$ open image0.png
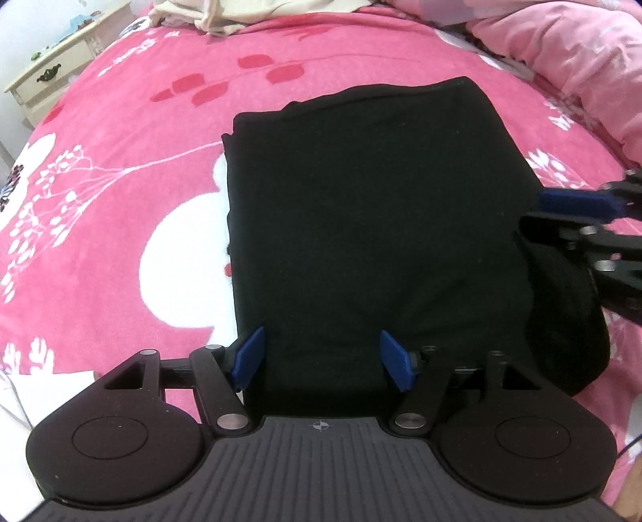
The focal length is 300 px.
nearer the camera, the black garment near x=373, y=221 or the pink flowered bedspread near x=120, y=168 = The black garment
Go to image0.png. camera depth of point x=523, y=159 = 0.194 metres
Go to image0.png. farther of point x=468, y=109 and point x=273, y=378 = Point x=468, y=109
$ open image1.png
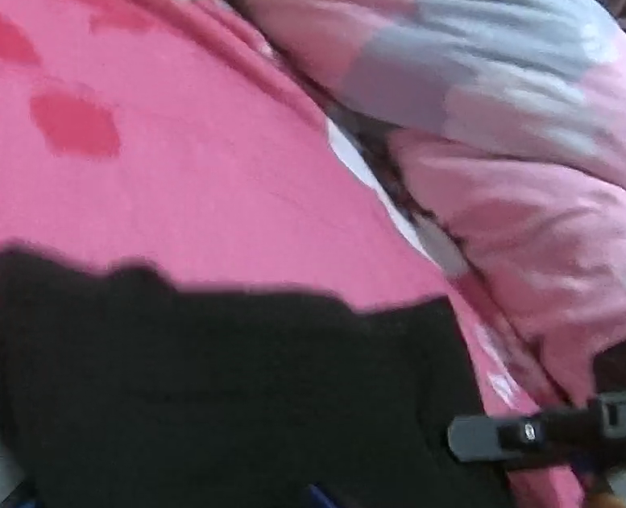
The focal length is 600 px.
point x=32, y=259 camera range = 0.156 metres
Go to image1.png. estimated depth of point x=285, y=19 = 0.501 metres
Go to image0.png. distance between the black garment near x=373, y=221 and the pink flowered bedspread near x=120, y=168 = 0.248 metres
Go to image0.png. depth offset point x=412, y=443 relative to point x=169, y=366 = -0.033 metres
